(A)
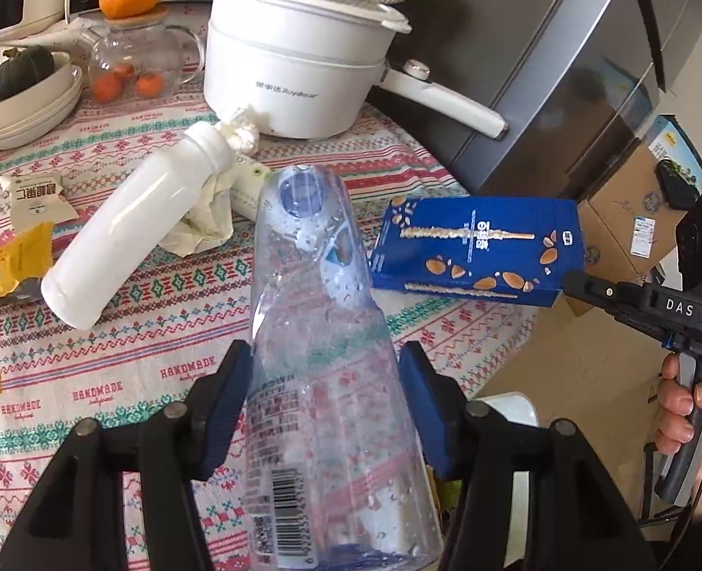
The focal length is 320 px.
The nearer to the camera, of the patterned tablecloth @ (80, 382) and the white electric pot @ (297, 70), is the patterned tablecloth.
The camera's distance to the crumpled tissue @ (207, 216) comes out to 20.9 cm.
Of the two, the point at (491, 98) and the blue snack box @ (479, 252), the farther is the point at (491, 98).
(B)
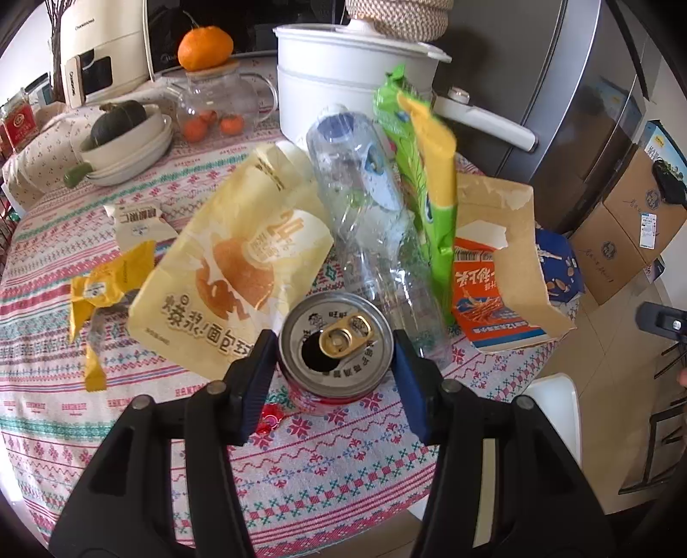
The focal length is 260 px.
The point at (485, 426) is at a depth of 6.3 cm.
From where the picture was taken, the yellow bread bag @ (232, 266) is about 15.6 cm away.
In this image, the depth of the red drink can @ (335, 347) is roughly 11.0 cm.
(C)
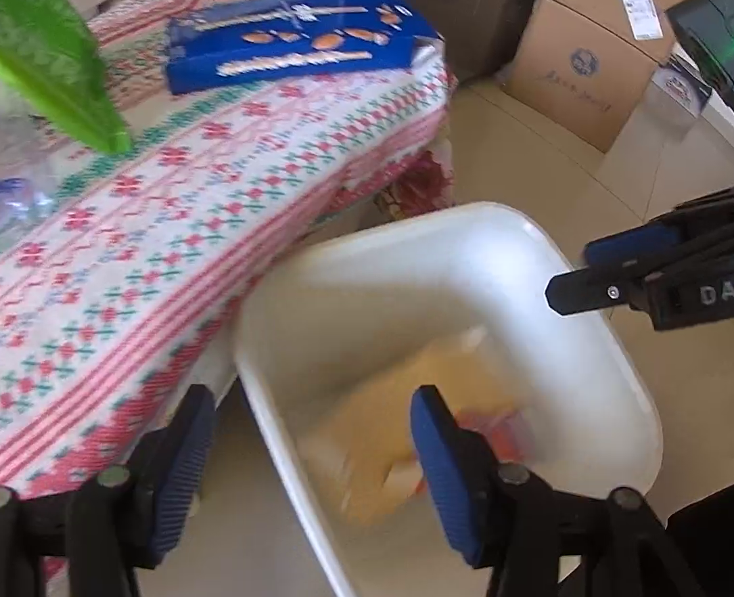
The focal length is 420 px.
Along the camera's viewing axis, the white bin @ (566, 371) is 27.9 cm out.
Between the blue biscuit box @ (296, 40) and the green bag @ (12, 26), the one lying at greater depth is the blue biscuit box.
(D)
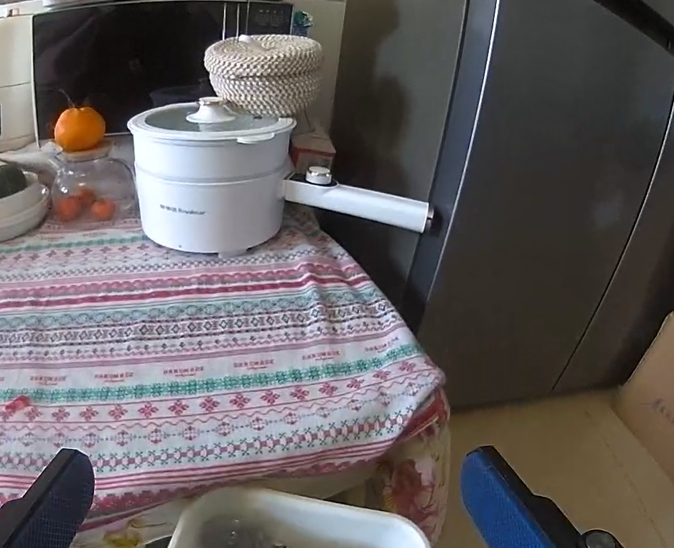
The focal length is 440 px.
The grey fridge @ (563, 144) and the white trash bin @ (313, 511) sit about 54.5 cm from each other.
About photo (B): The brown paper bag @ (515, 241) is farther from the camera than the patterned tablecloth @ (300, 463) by 8.6 cm.
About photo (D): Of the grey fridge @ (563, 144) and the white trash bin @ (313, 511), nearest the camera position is the white trash bin.
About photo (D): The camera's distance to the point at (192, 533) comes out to 31.4 cm.
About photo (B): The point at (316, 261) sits 17.0 cm from the camera.
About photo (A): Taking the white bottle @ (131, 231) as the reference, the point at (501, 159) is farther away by 27.5 cm.
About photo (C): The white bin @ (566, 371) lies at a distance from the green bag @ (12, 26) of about 40.1 cm.
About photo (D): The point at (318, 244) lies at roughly 66.1 cm from the camera.
